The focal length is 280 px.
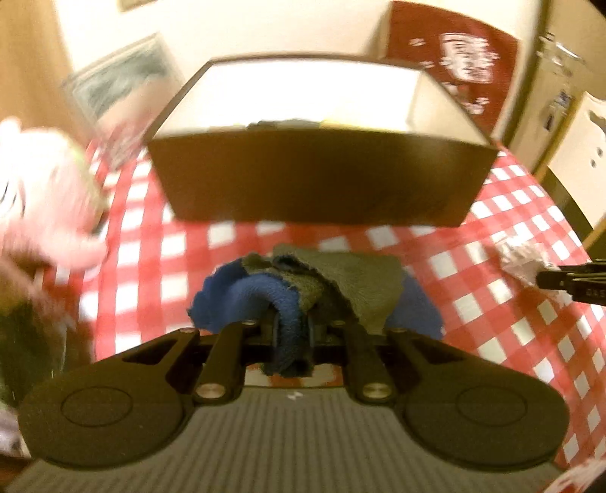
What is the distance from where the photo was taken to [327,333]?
101 mm

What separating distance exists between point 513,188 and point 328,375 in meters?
0.407

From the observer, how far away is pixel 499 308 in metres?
0.239

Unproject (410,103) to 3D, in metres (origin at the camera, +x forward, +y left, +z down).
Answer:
(0.417, -0.200, -0.237)

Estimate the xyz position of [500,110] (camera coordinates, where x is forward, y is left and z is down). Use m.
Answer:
(0.356, -0.359, -0.228)

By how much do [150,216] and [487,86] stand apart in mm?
553

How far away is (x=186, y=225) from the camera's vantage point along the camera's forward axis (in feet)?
1.030

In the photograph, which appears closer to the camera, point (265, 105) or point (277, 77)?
point (277, 77)

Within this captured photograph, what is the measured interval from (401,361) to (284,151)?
198 millimetres

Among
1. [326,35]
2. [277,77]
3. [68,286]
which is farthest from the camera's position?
[326,35]

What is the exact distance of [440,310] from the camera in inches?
9.66

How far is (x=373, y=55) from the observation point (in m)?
0.536

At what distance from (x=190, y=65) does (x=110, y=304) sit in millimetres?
480

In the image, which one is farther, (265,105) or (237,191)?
(265,105)

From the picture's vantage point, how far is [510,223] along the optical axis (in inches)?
12.17

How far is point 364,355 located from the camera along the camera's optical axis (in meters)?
0.077

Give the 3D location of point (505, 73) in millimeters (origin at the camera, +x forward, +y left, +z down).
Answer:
(303, -346, -276)

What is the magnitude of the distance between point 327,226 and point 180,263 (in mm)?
163

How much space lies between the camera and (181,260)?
0.284 meters

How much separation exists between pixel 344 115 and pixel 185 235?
0.863 feet

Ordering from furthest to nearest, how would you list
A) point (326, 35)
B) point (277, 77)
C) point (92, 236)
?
point (326, 35)
point (277, 77)
point (92, 236)

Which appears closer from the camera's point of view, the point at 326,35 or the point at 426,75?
the point at 426,75

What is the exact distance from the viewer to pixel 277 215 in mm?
302
